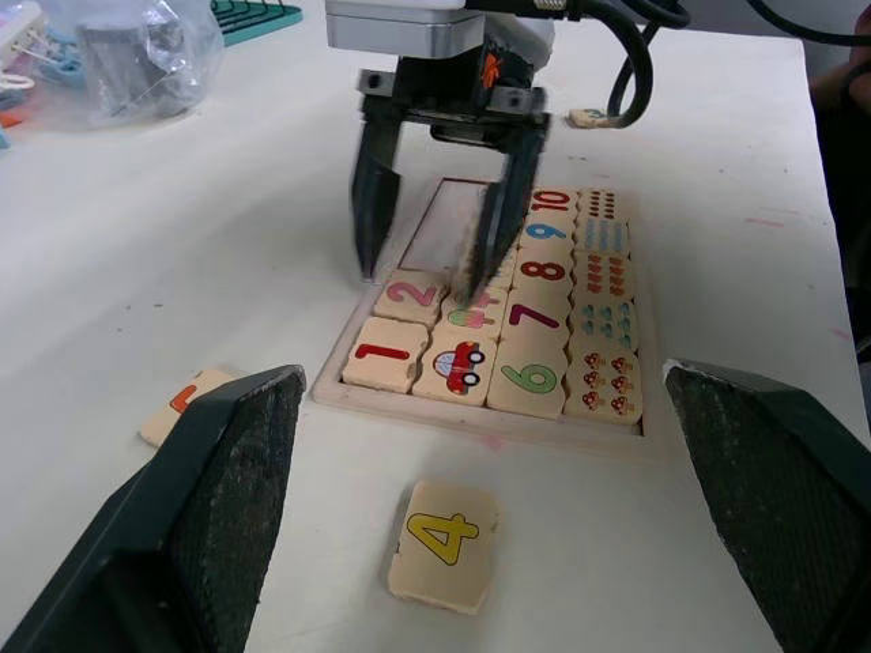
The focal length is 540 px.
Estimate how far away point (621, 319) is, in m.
0.232
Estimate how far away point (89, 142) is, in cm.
38.1
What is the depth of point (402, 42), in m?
0.154
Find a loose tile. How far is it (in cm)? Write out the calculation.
Location: (445, 540)
Edge pixels: (432, 606), (461, 487)
Size in pixels = sqrt((461 - 432)^2 + (606 - 487)^2) = 122 px
Actual size ≈ 3.6 cm
Depth = focal length * actual size / size in pixels = 540 * 3.6 / 122 = 15.9 cm
